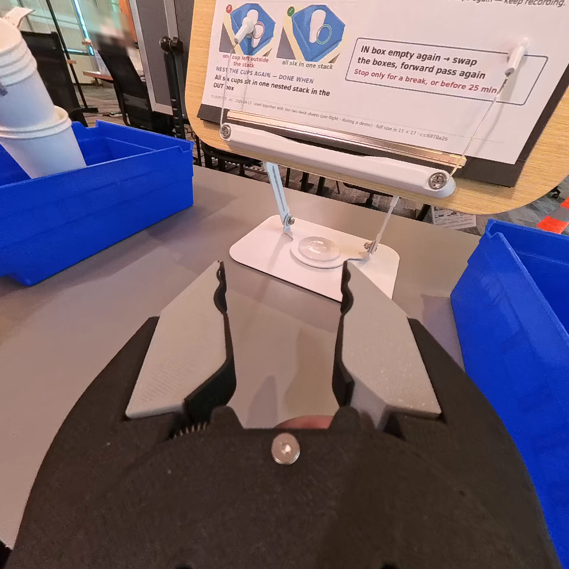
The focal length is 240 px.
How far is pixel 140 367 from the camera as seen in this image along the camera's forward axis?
0.071m

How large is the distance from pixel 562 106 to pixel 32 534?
29.9cm

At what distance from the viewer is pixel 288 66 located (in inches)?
8.27

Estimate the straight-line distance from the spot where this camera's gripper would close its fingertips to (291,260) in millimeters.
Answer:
183

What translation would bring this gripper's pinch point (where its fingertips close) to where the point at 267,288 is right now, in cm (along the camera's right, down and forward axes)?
(-2.1, 2.0, 13.8)

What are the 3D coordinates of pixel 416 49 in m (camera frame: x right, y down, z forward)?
(0.097, -0.172, 0.175)

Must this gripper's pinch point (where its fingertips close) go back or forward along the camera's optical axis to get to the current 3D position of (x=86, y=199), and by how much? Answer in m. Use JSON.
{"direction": "forward", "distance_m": 0.116}

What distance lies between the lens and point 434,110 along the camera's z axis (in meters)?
0.179

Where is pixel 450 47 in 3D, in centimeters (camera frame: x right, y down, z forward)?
(11.7, -16.7, 16.8)

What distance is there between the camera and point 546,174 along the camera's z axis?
166mm

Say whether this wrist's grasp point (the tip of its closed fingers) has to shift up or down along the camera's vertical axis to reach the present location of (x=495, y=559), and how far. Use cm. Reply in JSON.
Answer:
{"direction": "down", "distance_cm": 5.7}

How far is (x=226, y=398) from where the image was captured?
0.247ft

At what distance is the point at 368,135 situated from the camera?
19.8 cm

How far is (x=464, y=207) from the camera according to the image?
189 mm

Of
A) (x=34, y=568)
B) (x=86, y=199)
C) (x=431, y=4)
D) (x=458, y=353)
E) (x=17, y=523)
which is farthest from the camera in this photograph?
(x=86, y=199)

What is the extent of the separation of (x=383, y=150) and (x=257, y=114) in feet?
0.404

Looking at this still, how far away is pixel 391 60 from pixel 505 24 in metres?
0.068

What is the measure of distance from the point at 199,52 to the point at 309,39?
0.117m

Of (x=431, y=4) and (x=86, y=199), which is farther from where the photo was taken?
(x=86, y=199)

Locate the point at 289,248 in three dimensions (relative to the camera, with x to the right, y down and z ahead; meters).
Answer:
(0.007, -0.054, 0.357)

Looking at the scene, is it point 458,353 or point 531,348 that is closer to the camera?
point 531,348

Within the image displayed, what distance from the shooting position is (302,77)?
0.681 ft

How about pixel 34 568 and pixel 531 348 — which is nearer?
pixel 34 568

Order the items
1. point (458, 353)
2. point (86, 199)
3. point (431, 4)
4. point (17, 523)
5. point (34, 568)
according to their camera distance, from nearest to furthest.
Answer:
point (34, 568)
point (17, 523)
point (431, 4)
point (458, 353)
point (86, 199)

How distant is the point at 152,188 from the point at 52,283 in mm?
172

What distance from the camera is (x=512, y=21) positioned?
155 millimetres

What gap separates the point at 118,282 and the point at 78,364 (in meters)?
0.105
